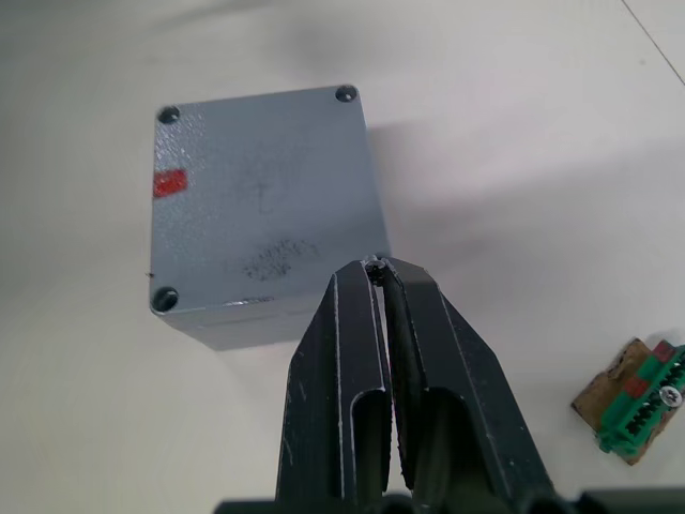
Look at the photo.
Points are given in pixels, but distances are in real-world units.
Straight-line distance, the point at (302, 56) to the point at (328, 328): twenty centimetres.
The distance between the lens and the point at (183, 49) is twenty-three centimetres.
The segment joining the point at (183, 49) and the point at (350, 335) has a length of twenty-two centimetres.
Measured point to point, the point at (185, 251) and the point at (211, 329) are three centimetres apart.
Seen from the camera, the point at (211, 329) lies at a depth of fourteen centimetres.
